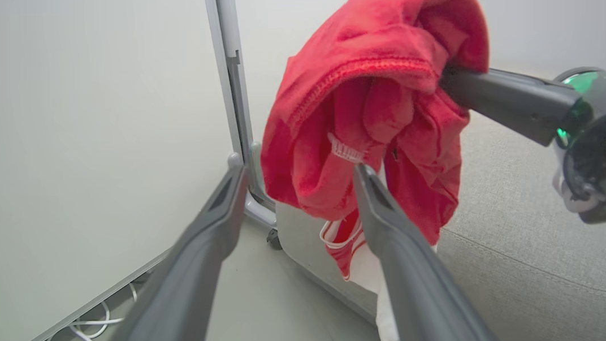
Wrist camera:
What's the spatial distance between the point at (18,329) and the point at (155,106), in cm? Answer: 49.6 cm
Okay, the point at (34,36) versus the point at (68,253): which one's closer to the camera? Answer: the point at (34,36)
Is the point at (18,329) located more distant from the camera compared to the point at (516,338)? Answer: yep
